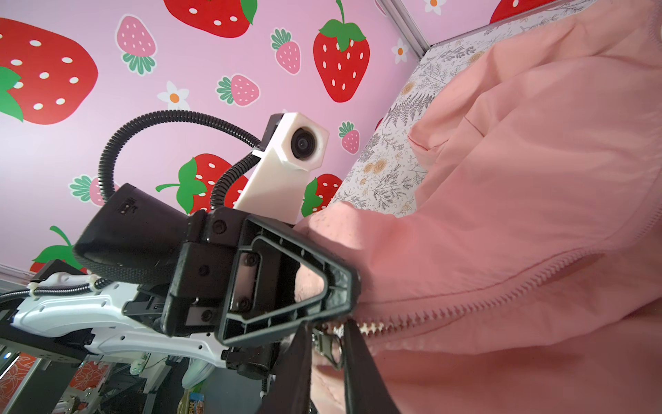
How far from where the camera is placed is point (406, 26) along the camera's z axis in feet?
2.139

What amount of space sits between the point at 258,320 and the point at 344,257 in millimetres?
50

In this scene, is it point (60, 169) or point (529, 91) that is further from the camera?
point (60, 169)

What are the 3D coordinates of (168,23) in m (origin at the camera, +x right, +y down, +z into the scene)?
(-0.332, -0.350, 0.485)

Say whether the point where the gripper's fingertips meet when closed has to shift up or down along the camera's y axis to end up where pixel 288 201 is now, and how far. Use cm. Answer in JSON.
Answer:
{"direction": "up", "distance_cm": 5.1}

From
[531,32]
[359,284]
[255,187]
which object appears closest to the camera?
[359,284]

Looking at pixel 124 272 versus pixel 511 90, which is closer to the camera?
pixel 124 272

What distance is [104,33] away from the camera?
45.4cm

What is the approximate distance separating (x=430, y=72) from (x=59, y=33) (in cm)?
77.6

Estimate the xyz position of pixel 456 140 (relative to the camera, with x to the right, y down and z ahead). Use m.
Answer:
(0.194, -0.087, 0.348)

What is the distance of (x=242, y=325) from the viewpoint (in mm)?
120

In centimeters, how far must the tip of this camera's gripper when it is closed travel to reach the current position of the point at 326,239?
3.9

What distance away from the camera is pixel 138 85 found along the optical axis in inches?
19.46

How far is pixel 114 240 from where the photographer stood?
0.157 m

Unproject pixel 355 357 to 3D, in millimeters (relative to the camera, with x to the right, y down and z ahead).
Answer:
(9, 45, 72)

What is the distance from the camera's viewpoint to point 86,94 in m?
0.469

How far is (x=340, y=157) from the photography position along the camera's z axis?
0.713m

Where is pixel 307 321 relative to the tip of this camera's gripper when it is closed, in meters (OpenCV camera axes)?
(-0.007, -0.006, -0.003)

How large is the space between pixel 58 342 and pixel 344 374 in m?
0.414

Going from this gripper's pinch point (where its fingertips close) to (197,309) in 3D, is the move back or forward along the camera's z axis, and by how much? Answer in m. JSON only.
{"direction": "forward", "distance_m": 0.034}

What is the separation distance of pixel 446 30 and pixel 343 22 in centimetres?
26.8

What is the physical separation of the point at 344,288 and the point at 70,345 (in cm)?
41.8

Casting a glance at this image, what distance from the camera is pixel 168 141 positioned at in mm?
540

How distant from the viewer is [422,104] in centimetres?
55.1

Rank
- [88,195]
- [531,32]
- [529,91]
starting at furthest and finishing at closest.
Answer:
[88,195] > [531,32] > [529,91]

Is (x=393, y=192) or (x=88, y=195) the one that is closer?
(x=393, y=192)

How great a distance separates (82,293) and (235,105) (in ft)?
1.485
